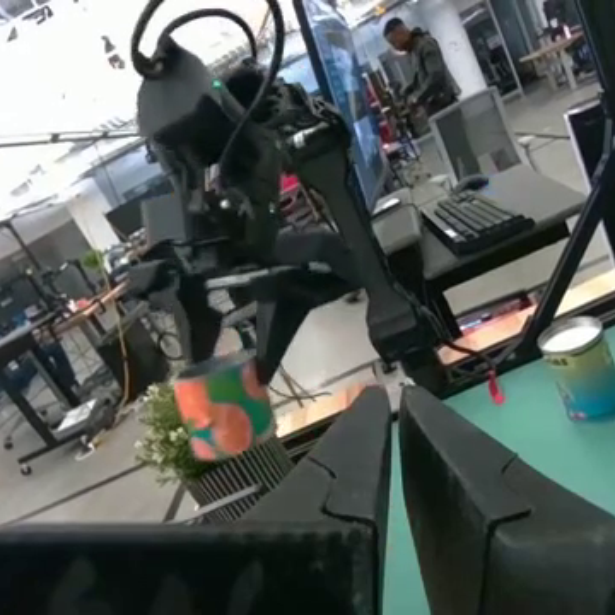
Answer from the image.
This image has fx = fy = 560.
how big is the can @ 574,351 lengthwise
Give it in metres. Roughly 0.112 metres at its longest.
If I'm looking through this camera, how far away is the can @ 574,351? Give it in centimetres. Close to 57.6 centimetres.
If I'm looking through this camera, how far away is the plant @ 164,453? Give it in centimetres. Around 64.8 centimetres.
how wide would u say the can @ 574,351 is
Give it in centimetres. 5.9 centimetres or so.
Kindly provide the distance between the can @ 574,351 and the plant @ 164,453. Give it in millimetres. It's about 474 millimetres.
